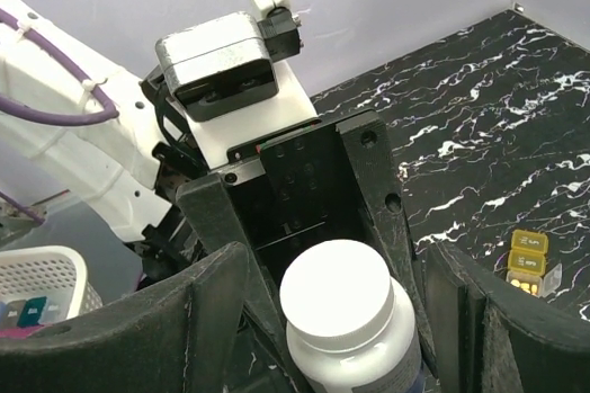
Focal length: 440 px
What depth would a depth sensor at the camera report for the bottle at pixel [352, 341] (meters)?

about 0.145 metres

I'd like to know the width of the white round cap at pixel [334, 291]. In meters, please.

about 0.037 metres

Give me the range from the camera to the white round cap at pixel [334, 291]. In meters, please.

about 0.151 metres

